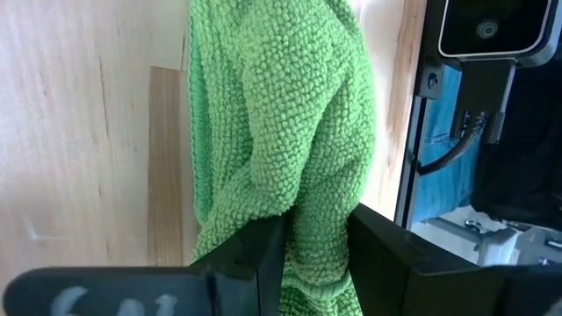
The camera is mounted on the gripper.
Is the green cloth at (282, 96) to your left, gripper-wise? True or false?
true
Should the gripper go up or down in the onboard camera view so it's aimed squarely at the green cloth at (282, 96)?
up
